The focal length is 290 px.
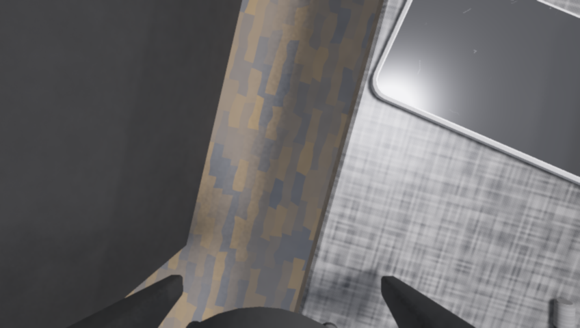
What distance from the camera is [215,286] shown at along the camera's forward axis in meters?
0.822

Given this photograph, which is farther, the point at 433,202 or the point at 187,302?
the point at 187,302

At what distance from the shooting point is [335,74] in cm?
75.1

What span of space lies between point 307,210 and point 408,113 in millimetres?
649

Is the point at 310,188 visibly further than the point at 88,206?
Yes

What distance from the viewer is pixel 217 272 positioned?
0.818 metres

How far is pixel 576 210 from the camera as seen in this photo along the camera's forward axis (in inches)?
6.06

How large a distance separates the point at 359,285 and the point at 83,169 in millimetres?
357

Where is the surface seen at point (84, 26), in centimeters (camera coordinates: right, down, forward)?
(-21.7, -14.5, 30.7)

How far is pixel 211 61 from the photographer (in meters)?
0.655

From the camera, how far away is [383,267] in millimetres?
164

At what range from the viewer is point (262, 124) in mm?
775

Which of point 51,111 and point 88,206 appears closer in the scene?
point 51,111

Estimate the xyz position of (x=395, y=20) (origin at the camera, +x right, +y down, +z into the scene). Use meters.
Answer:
(0.055, -0.075, 0.152)

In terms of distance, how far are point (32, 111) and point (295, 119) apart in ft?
1.836

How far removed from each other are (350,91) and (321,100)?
77 millimetres

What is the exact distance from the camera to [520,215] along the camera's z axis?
15.6 cm
